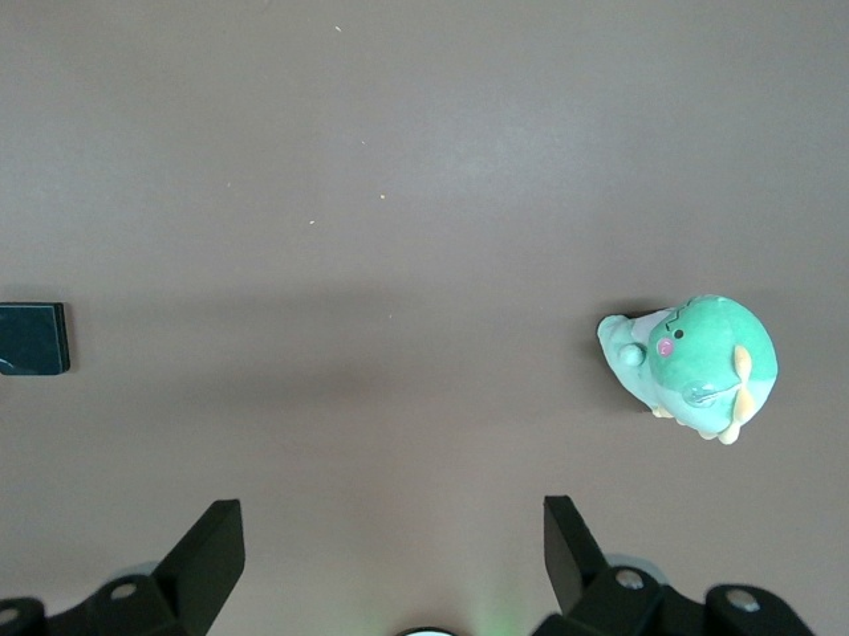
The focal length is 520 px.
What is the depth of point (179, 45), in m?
0.529
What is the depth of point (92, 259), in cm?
57.3
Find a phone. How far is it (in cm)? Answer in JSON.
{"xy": [31, 341], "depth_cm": 57.5}
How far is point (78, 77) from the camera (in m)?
0.534
